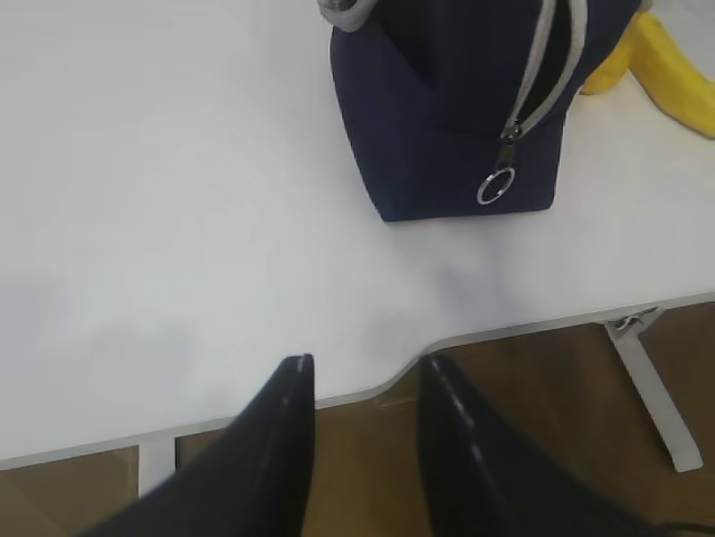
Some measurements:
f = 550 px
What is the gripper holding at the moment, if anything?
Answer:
Nothing, it is empty
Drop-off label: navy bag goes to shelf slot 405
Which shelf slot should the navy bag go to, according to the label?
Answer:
The navy bag should go to shelf slot 405.
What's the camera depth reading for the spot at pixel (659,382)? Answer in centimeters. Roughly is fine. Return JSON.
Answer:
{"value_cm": 119}
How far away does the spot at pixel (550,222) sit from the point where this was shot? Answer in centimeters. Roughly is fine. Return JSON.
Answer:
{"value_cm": 41}
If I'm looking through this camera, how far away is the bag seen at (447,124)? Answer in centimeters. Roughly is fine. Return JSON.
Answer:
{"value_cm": 32}
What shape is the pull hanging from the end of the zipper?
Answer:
The zipper pull is a round ring.
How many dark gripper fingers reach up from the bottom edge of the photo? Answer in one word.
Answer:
Two
